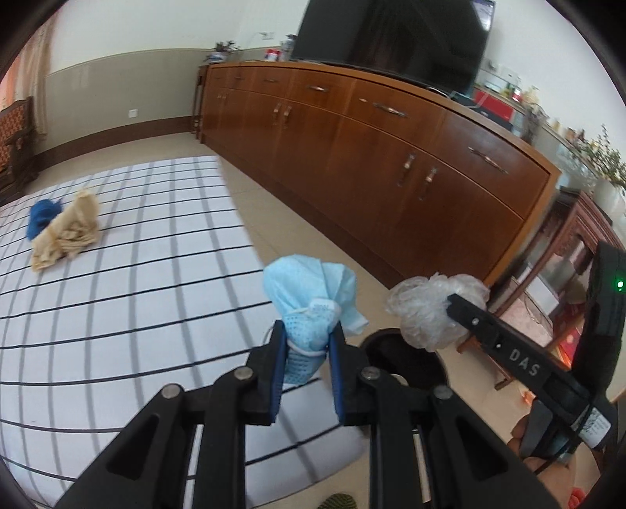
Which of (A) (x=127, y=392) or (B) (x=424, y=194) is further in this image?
(B) (x=424, y=194)

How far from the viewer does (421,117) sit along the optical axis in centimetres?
60.7

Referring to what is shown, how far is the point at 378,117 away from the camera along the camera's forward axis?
0.716m

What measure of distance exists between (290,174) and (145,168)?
34.59 inches

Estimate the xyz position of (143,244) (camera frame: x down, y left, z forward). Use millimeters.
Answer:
(-24, 176, 216)

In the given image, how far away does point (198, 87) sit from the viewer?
171.0 centimetres

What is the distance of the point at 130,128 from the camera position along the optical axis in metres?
1.607

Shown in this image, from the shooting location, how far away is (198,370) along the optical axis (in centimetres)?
14.4

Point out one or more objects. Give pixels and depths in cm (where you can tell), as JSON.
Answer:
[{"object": "long wooden cabinet", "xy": [391, 164], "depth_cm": 75.7}, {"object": "white grid-pattern cloth", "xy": [136, 282], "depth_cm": 18.2}, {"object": "blue cloth", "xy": [41, 217]}, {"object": "crumpled light blue face mask", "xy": [313, 302], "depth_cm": 10.8}, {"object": "TV", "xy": [391, 35]}]

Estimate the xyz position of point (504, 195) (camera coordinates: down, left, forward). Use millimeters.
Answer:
(-211, -589, 504)

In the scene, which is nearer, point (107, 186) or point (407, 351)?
point (107, 186)

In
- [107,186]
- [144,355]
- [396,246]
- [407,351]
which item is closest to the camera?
[144,355]

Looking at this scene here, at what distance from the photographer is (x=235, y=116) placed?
52.71 inches

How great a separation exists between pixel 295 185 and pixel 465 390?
1188mm

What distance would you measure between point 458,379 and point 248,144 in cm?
163.6

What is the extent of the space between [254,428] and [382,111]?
92.4 centimetres

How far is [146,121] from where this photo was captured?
5.584 ft

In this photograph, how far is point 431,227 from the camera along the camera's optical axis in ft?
2.391
